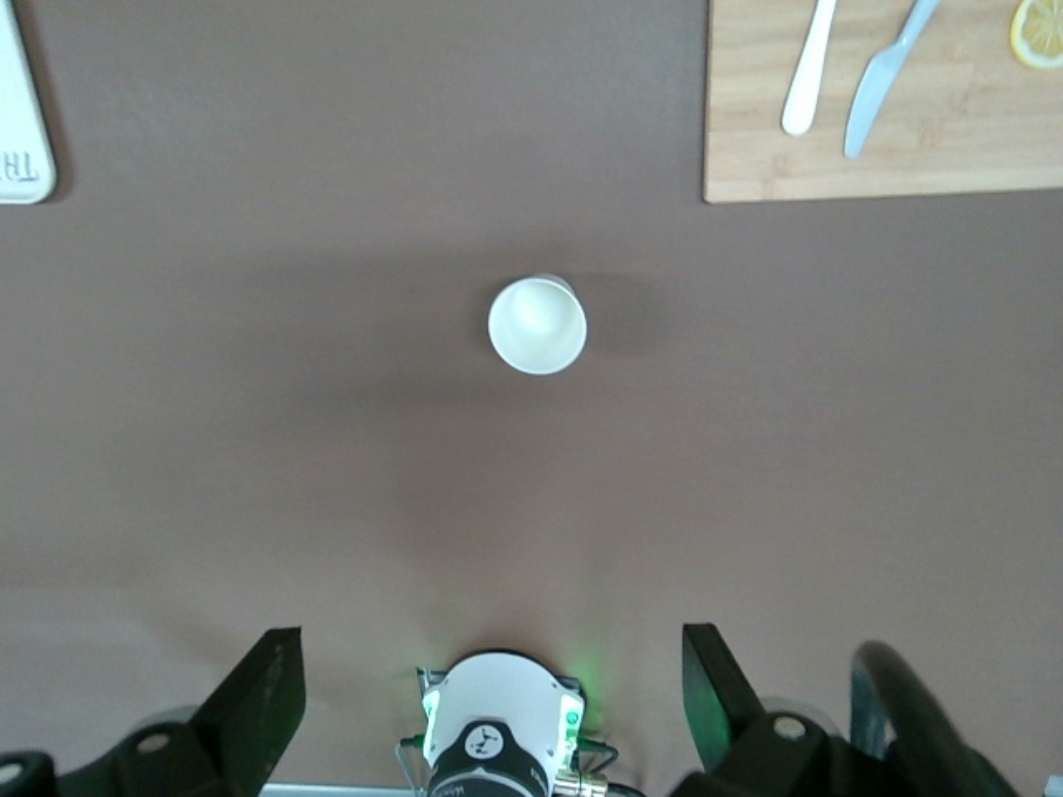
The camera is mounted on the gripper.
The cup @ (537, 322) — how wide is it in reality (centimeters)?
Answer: About 7.6 cm.
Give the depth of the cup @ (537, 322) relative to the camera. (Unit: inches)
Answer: Somewhere near 21.0 in.
